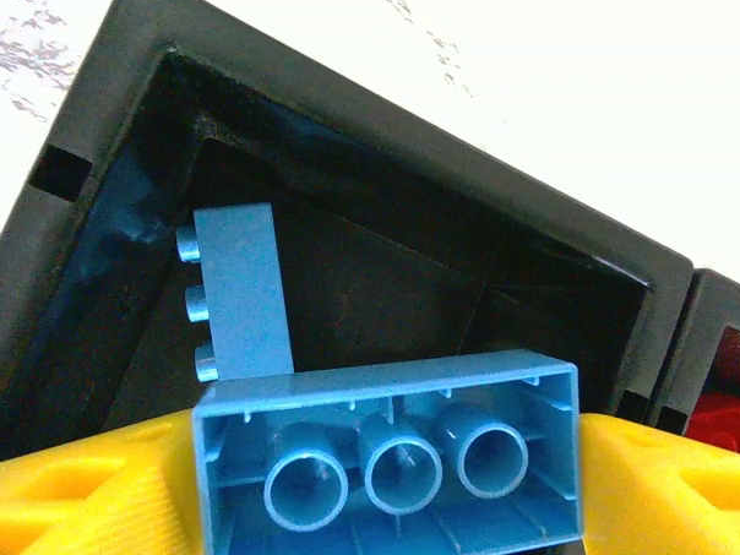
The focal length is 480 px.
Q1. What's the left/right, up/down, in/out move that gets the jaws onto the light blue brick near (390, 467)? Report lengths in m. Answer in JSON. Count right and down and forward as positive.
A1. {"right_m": -0.001, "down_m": 0.001, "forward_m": -0.007}

